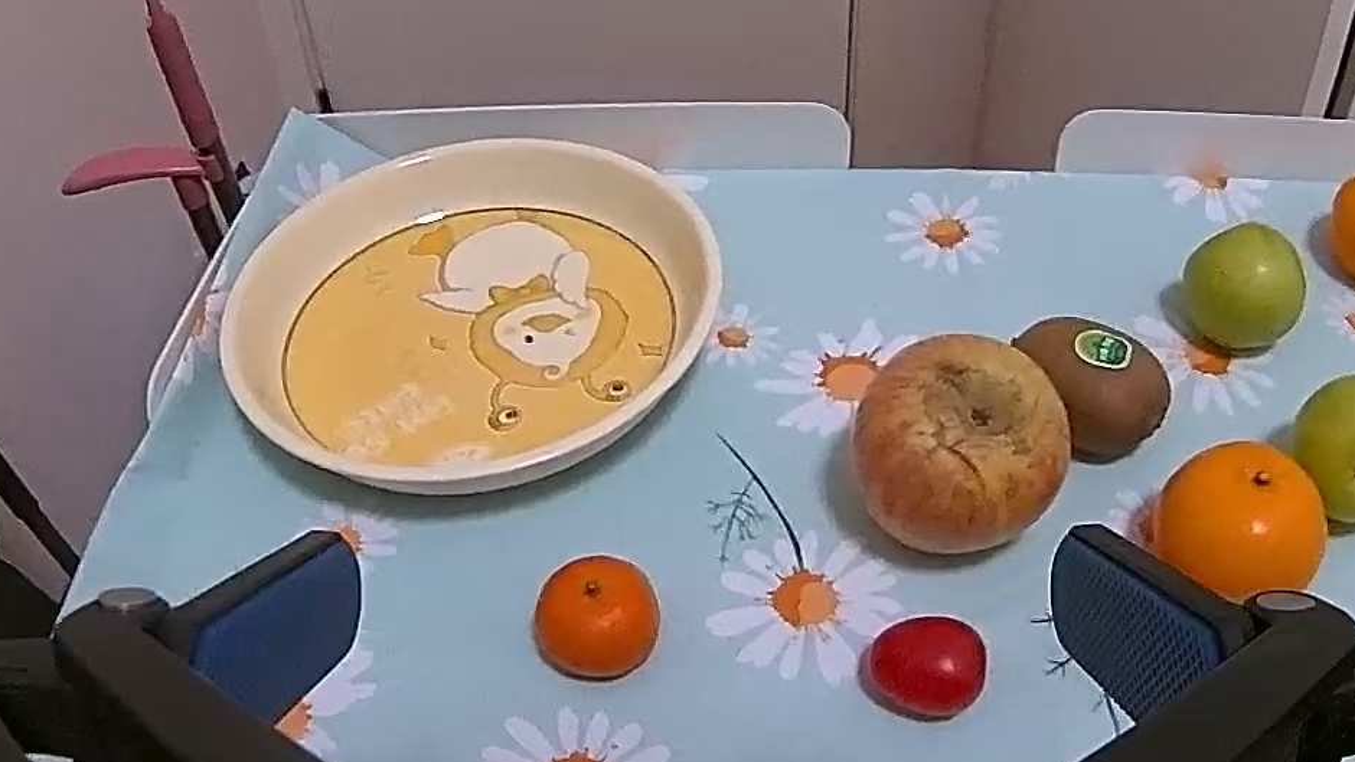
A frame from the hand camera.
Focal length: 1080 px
Toward which side of the frame must the small orange mandarin near x=594, y=617 be moved to get to the empty cream duck-pattern plate near x=260, y=293? Say left or right.
=> left
Direction in the image for moving the small orange mandarin near x=594, y=617 to the empty cream duck-pattern plate near x=260, y=293? Answer up or down.
=> up
Assess: is the small orange mandarin near x=594, y=617 narrow enough for a finger spread of 8.1 cm? (Y/N)
=> Y
